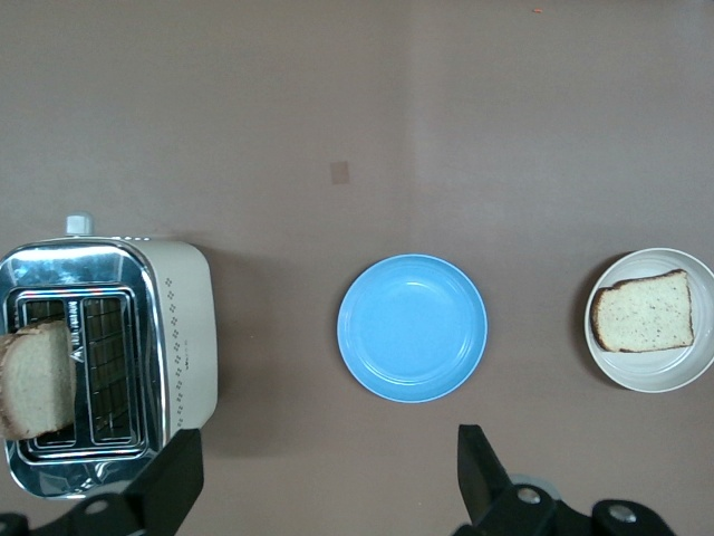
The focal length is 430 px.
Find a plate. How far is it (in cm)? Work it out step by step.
Position in the image: (413, 326)
Edges: (337, 328), (486, 328)
Apparent size = 486 - 337 = 149 px
Physical size ≈ 19.9 cm
Depth = focal length * physical size / apparent size = 430 * 19.9 / 149 = 57.4 cm
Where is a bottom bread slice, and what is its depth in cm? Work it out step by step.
Position in the image: (638, 315)
Edges: (592, 320), (691, 306)
Apparent size = sqrt((691 - 592)^2 + (320 - 306)^2) = 100 px
Physical size ≈ 13.9 cm
Depth = focal length * physical size / apparent size = 430 * 13.9 / 100 = 59.8 cm
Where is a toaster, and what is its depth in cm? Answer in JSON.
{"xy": [132, 296], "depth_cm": 39.9}
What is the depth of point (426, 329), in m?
0.59
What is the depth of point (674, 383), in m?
0.59
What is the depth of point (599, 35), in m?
0.58
